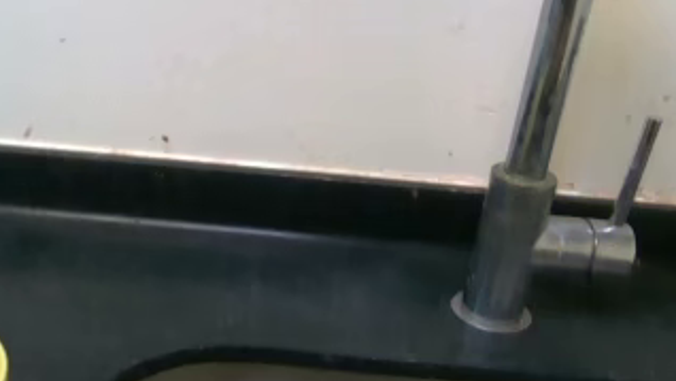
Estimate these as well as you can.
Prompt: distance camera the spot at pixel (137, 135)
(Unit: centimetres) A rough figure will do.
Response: 45

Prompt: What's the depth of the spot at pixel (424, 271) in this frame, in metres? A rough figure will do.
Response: 0.44

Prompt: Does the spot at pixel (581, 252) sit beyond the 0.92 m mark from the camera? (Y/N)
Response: N

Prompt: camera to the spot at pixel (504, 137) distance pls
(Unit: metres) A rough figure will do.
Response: 0.46

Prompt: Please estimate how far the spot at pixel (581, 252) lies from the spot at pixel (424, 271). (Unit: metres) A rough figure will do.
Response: 0.10

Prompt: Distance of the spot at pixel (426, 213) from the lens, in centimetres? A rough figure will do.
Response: 46

